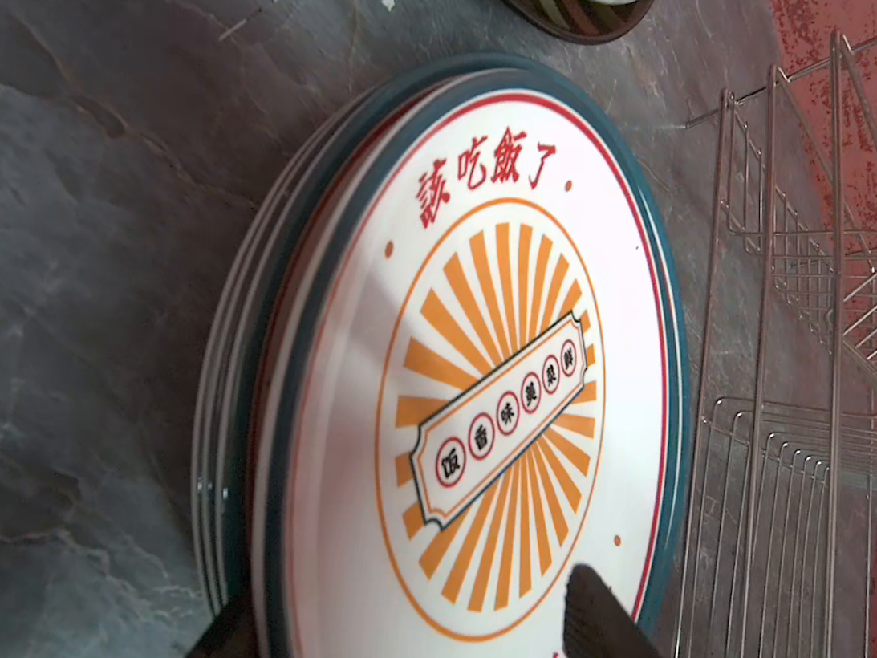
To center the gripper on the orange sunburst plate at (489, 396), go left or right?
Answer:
right
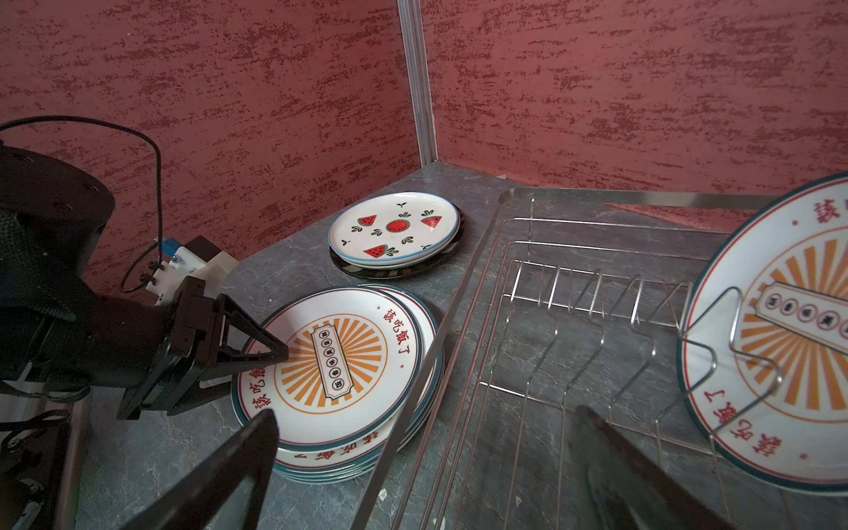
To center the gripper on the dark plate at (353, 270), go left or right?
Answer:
left
